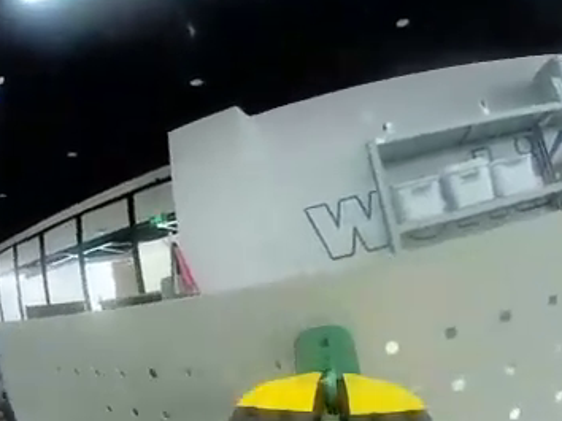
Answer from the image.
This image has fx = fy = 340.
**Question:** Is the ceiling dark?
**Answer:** Yes, it's black.

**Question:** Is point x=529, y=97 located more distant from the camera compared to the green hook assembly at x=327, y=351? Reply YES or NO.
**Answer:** YES

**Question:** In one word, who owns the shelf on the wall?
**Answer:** I can't tell that from the photo.

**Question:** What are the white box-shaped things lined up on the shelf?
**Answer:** Storage bins

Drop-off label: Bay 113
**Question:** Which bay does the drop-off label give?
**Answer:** Bay 113

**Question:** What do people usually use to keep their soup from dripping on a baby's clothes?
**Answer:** A bib

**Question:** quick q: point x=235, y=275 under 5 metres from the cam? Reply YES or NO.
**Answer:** YES

